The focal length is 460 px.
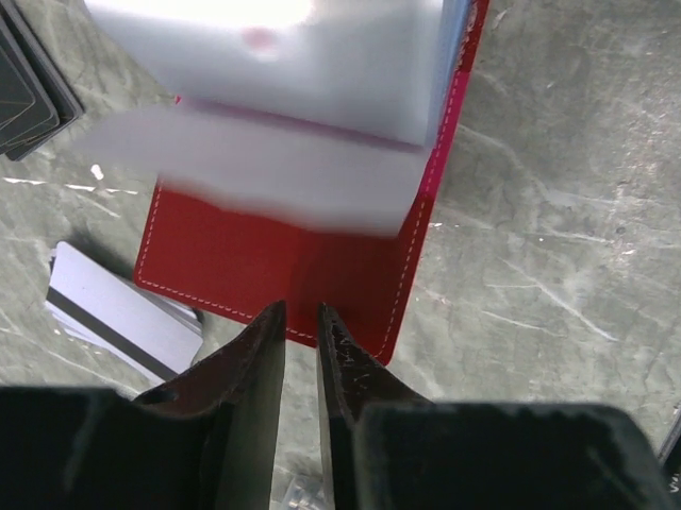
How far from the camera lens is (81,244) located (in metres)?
0.233

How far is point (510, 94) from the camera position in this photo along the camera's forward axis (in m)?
0.147

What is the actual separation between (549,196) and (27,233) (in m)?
0.254

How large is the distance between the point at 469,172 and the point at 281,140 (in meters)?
0.067

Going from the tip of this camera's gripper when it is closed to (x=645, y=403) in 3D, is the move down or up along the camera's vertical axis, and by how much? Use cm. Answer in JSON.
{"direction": "down", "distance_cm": 4.2}

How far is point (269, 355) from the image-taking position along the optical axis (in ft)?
0.338

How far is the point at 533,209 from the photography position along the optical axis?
16.3cm

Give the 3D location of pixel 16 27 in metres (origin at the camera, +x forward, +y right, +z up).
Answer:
(0.176, -0.129, 0.091)

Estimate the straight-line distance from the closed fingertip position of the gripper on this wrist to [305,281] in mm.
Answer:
11

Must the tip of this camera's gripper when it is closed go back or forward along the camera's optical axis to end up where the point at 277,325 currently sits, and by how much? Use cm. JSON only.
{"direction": "back", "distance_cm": 3.0}

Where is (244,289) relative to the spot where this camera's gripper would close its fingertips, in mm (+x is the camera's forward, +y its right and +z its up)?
(11, -21, 6)

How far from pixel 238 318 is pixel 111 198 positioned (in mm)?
101

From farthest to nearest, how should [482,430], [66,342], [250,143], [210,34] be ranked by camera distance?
[66,342] → [250,143] → [210,34] → [482,430]

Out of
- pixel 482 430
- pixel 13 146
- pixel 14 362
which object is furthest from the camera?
pixel 14 362

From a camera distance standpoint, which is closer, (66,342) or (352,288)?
(352,288)

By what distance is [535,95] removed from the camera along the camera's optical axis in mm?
145

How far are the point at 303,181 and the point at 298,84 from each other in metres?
0.029

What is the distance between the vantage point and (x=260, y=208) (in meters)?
0.153

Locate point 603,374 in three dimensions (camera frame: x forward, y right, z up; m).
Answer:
(0.188, 0.105, -0.048)

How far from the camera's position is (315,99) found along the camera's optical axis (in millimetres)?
135

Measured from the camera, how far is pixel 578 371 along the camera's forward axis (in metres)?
0.190

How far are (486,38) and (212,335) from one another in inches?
7.21

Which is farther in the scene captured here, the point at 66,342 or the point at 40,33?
the point at 66,342

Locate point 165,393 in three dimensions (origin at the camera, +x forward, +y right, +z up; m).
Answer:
(0.073, -0.029, -0.023)

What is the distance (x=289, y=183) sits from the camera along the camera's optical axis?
0.478 feet

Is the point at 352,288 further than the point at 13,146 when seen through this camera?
No

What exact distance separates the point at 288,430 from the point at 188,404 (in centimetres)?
20.8
